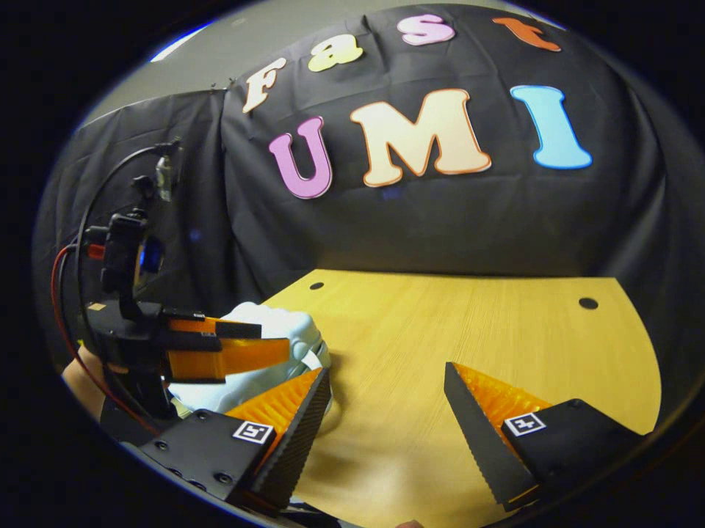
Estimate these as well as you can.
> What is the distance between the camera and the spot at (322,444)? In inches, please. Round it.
11 inches, roughly.
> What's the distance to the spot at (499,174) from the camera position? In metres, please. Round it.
Somewhere near 0.52 metres.
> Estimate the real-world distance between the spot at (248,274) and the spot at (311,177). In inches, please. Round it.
Roughly 26 inches in a straight line.
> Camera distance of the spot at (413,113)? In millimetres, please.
It's 553 millimetres away.
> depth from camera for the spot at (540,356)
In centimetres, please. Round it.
It's 31 centimetres away.
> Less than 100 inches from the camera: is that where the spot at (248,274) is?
Yes
